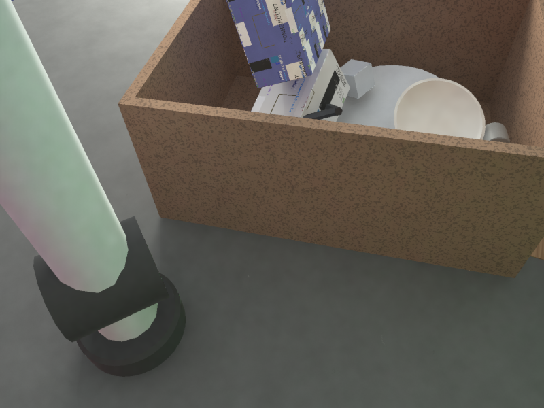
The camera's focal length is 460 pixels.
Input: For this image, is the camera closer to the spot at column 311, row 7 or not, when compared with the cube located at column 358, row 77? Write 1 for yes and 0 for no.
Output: 1
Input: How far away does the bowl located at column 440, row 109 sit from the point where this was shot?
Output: 52.0 cm
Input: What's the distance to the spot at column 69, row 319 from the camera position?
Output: 35.2 cm
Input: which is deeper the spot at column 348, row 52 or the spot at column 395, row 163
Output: the spot at column 348, row 52
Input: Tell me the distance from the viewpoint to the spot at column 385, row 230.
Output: 47.5 cm
